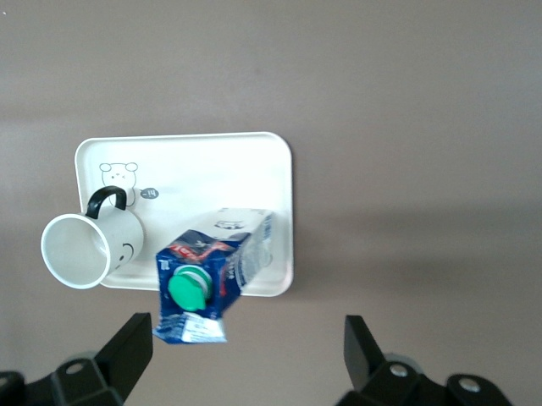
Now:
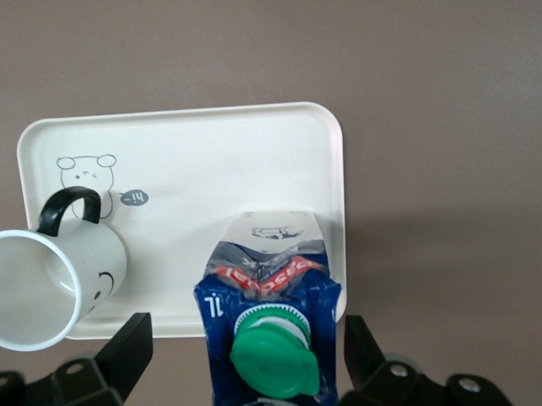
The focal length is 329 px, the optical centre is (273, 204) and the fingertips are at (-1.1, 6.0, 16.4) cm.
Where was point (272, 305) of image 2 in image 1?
[191, 266]
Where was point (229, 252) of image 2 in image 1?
[190, 236]
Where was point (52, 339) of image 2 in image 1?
[92, 283]
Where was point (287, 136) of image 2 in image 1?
[253, 155]
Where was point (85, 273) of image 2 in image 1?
[113, 243]
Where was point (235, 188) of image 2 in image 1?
[217, 190]
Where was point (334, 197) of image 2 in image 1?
[286, 200]
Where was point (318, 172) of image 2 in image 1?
[274, 182]
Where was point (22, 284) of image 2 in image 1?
[77, 246]
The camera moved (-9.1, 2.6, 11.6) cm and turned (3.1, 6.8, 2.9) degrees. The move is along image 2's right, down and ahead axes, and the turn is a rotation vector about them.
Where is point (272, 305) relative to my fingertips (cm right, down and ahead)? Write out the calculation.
In image 1: (191, 266)
Lens distortion: small
With the camera's turn undone = (191, 266) rotated by (-3.1, -6.8, -2.9) degrees = (151, 293)
Disparity in x = 151 − 272 = -121 px
Pixels from centre = 151 − 273 = -122 px
Depth = (focal length × move right − pixels from centre × move ahead) / disparity = (329 × (-9.1) − (-122) × 11.6) / (-121) = (-2993.9 − (-1415.2)) / (-121) = -1578.7 / (-121) = 13.0 cm
Right of the camera = (x − centre x) × depth / focal length = (272 − 273) × 13.0 / 329 = 0.0 cm
Down from the camera = (y − centre y) × depth / focal length = (305 − 204) × 13.0 / 329 = 4.0 cm
From the fingertips = (right, down, depth) − fingertips = (0.0, 4.0, 13.0) − (-1.1, 6.0, 16.4) = (1.1, -2.0, -3.4) cm
Between the fingers? no
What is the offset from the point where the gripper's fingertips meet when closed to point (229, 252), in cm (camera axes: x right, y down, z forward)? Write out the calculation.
In image 1: (190, 236)
Lens distortion: small
With the camera's turn undone = (190, 236) rotated by (-3.1, -6.8, -2.9) degrees = (149, 261)
Disparity in x = 149 − 229 = -80 px
Pixels from centre = 149 − 273 = -124 px
Depth = (focal length × move right − pixels from centre × move ahead) / disparity = (329 × (-9.1) − (-124) × 11.6) / (-80) = (-2993.9 − (-1438.4)) / (-80) = -1555.5 / (-80) = 19.4 cm
Right of the camera = (x − centre x) × depth / focal length = (229 − 273) × 19.4 / 329 = -2.6 cm
Down from the camera = (y − centre y) × depth / focal length = (252 − 204) × 19.4 / 329 = 2.8 cm
From the fingertips = (right, down, depth) − fingertips = (-2.6, 2.8, 19.4) − (-1.1, 6.0, 16.4) = (-1.5, -3.2, 3.0) cm
Between the fingers? no
